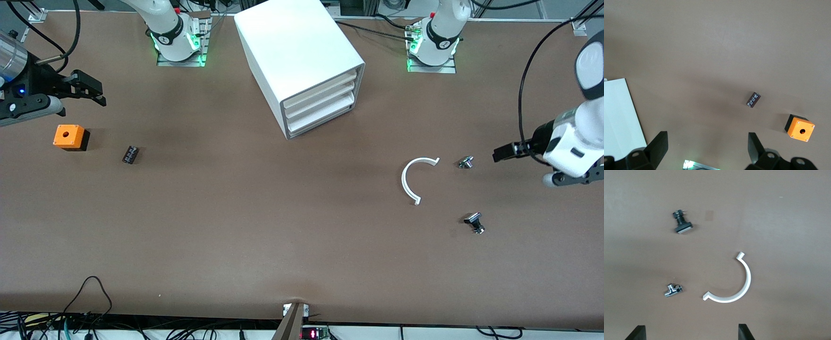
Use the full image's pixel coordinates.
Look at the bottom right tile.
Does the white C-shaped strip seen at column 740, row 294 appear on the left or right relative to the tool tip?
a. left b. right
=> b
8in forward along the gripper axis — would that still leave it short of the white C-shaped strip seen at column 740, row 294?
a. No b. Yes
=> b
